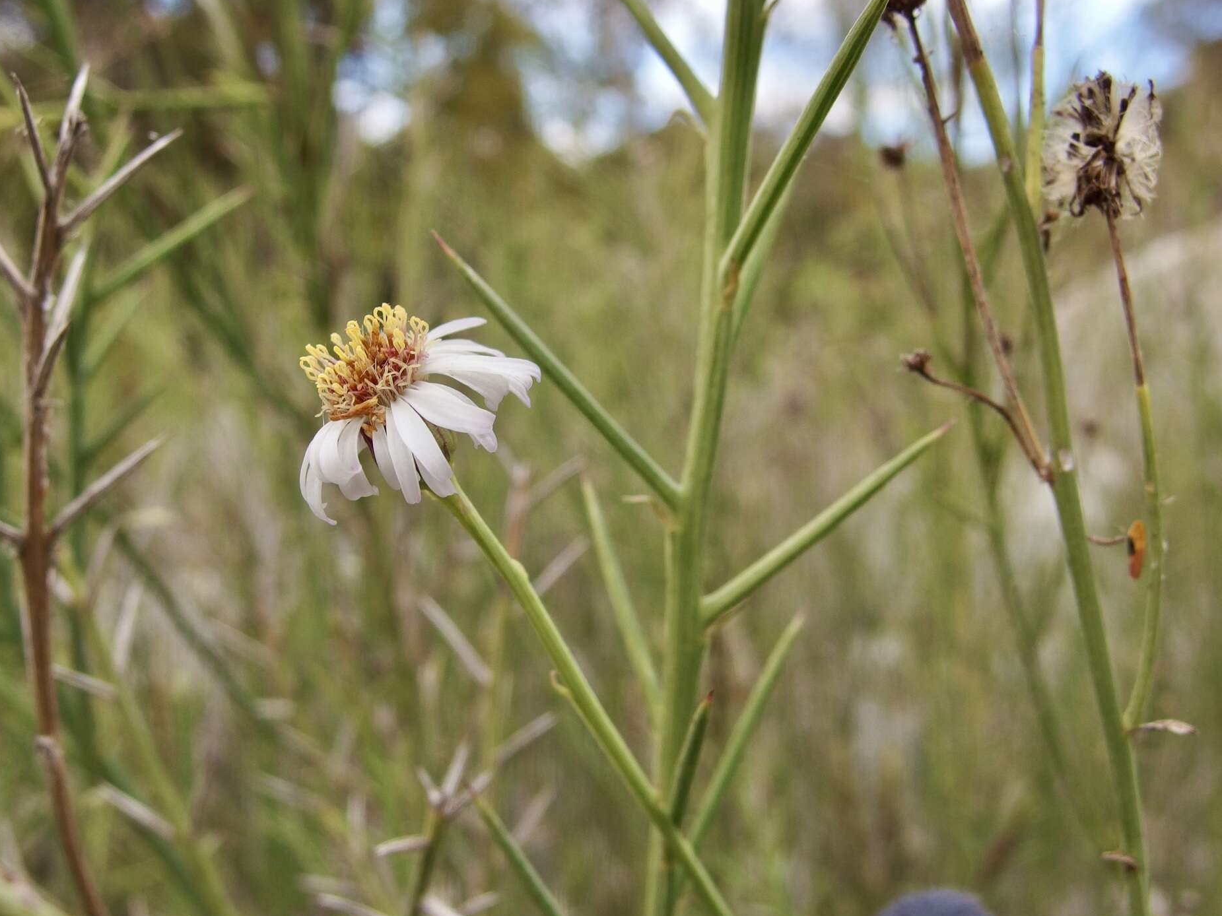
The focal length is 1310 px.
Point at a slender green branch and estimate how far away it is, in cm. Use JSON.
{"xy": [1153, 500], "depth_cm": 8.5}
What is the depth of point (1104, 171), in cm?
8.7
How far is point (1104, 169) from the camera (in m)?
0.09
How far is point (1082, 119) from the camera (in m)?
0.09
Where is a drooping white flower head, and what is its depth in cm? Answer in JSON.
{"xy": [401, 403], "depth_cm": 7.4}
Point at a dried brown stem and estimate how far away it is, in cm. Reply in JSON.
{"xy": [972, 268], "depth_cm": 8.3}
